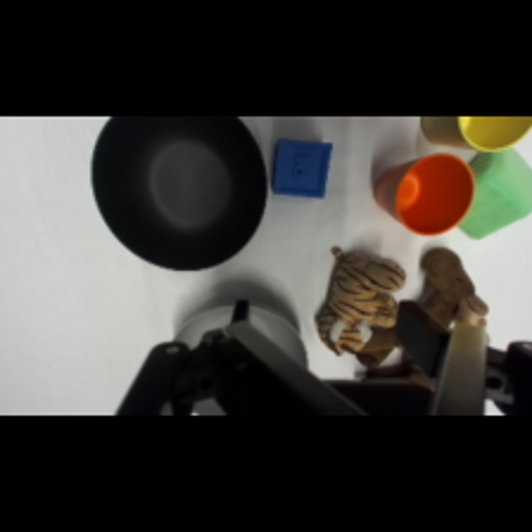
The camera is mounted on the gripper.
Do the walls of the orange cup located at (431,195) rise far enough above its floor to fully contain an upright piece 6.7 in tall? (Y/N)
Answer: N.
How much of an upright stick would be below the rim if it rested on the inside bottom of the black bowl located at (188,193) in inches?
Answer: 2.3 in.
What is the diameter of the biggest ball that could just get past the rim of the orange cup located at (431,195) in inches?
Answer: 2.9 in.
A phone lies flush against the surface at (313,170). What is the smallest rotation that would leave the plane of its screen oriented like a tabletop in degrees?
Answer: 1 degree.
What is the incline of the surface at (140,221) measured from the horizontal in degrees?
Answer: 65 degrees.
